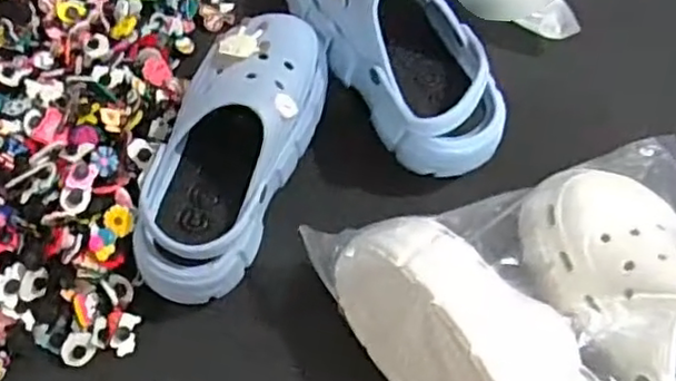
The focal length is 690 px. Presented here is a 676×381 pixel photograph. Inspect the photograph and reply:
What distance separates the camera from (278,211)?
59.0cm

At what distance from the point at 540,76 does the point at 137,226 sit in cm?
41.3

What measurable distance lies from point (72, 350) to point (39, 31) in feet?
1.02

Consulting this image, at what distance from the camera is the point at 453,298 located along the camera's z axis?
50.0cm

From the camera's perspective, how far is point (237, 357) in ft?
1.83

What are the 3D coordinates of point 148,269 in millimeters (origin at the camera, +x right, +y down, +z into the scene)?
(-151, 63, 537)

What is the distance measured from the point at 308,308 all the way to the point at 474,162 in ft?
0.62

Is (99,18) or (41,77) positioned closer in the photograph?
(41,77)

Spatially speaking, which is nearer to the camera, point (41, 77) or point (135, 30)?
point (41, 77)

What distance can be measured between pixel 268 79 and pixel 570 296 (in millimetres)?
282

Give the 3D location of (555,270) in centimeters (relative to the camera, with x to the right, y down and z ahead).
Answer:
(16.0, 5.9, 57.3)

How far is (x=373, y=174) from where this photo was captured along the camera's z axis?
66.8 cm

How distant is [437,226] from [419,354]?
0.09 m

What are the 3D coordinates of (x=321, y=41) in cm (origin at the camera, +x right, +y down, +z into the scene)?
(-1.7, -13.9, 64.6)

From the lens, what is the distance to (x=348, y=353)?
1.851 ft

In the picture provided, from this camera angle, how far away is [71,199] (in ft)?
1.75

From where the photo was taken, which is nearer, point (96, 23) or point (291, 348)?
point (291, 348)

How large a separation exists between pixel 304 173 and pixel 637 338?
0.27 m

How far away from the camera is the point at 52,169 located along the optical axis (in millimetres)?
522

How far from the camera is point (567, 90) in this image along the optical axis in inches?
27.42

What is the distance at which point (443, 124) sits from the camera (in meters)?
0.59
